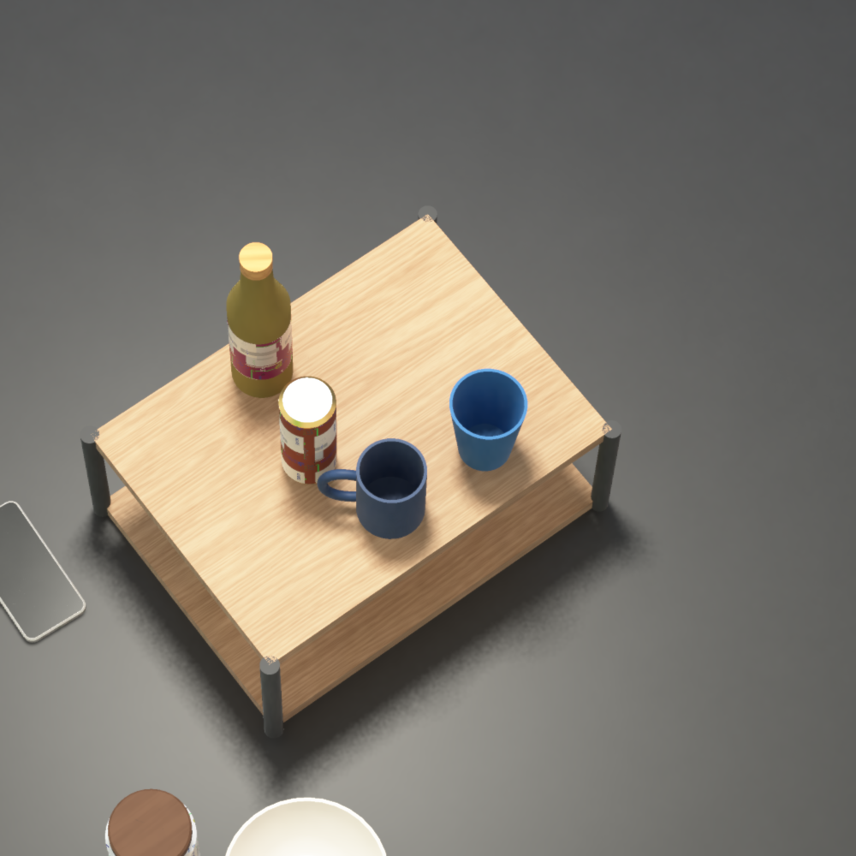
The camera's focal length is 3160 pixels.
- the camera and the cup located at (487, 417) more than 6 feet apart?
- Yes
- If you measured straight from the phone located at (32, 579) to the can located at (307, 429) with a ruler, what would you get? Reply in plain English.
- Close to 1.3 feet.
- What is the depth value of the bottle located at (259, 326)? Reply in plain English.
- 9.6 feet from the camera.
